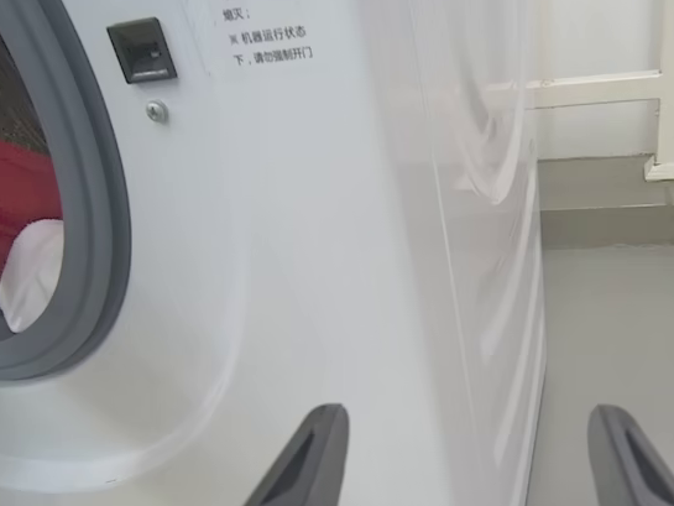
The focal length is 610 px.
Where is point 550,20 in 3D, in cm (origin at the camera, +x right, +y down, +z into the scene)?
(37.3, -40.5, 110.6)

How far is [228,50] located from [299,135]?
0.04m

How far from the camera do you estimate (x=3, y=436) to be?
0.44m

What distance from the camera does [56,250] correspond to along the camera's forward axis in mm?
409

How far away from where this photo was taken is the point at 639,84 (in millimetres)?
1050

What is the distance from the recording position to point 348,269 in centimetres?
25.6

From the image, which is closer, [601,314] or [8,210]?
[8,210]

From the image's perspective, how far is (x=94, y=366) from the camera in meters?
0.38

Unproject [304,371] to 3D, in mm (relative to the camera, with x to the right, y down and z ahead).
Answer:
(-16, 56, 291)

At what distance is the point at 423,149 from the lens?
26.4 centimetres

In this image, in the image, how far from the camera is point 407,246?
0.803ft

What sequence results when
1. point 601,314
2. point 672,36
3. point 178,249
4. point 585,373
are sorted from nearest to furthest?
point 178,249 → point 585,373 → point 601,314 → point 672,36

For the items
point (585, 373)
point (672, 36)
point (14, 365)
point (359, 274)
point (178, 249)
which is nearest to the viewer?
point (359, 274)

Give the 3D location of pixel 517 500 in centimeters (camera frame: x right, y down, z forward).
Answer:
(15.8, 22.0, 50.2)

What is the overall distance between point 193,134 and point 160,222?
0.05m

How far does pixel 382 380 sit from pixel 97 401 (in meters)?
0.20

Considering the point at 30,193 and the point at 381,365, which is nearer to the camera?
the point at 381,365

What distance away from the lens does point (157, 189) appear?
297 millimetres

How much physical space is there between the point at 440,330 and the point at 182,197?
0.13 metres

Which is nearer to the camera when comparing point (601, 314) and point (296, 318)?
point (296, 318)

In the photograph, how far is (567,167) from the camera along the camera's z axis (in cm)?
119.6

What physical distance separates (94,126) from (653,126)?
3.542 ft

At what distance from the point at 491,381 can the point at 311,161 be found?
21.9 centimetres
